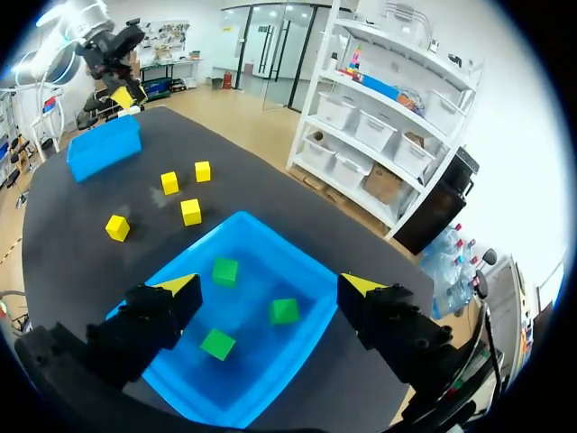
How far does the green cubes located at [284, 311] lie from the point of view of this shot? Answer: Roughly 0.207 m.
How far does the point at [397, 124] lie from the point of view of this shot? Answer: Roughly 1.274 m.
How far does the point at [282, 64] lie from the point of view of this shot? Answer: Roughly 2.522 m.
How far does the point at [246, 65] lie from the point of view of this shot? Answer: Roughly 2.875 m.
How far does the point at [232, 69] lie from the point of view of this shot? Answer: Roughly 3.021 m.
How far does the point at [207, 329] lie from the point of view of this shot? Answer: Roughly 0.197 m.
